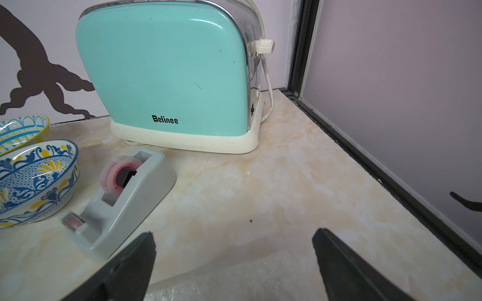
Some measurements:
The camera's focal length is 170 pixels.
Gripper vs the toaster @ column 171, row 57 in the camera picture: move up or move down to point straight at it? Up.
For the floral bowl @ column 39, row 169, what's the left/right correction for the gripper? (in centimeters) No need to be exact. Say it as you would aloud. Twenty-nine centimetres left.
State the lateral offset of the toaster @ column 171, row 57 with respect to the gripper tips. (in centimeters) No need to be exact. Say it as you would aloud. Eight centimetres left.
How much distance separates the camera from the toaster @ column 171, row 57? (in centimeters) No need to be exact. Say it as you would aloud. Twenty-one centimetres.
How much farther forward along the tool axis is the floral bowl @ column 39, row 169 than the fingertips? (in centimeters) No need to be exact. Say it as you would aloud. Fourteen centimetres.
